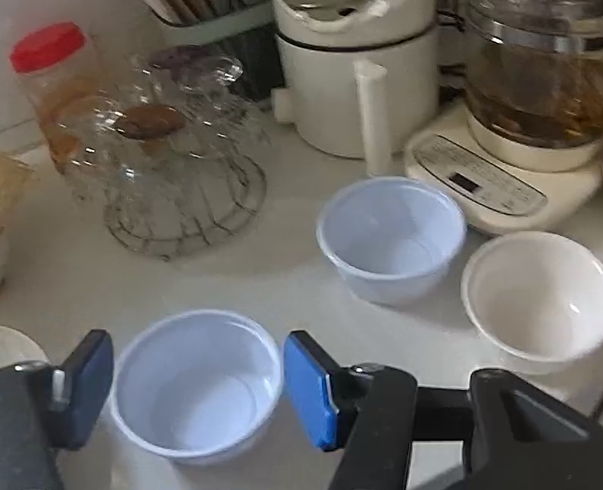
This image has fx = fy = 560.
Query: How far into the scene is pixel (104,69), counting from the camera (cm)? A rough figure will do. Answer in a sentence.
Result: Pixel (104,69) sits 60 centimetres from the camera.
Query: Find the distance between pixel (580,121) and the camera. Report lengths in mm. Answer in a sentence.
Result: Measured from the camera, pixel (580,121) is 434 millimetres away.
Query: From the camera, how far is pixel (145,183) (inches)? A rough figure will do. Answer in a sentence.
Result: From the lens, pixel (145,183) is about 18 inches away.
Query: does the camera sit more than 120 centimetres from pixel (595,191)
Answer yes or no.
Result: No.
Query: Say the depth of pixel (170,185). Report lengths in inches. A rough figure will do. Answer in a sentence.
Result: Along the camera's viewing axis, pixel (170,185) is 18 inches out.
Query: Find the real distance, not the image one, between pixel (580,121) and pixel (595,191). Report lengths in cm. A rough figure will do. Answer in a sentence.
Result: The distance separating pixel (580,121) and pixel (595,191) is roughly 9 centimetres.
